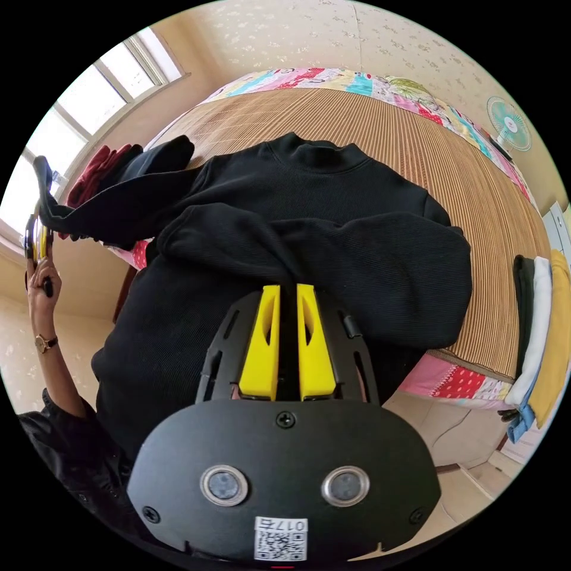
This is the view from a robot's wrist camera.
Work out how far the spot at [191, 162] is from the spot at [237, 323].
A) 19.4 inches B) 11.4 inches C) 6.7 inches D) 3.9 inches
A)
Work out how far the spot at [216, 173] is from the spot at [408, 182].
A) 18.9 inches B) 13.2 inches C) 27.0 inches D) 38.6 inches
B)
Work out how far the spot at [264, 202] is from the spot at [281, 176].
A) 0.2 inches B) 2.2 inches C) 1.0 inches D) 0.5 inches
B)
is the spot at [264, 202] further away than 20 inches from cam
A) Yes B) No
B)
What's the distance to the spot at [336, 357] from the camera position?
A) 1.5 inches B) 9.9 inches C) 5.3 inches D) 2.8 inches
D)
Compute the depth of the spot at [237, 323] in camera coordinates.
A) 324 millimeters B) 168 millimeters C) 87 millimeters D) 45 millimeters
C)
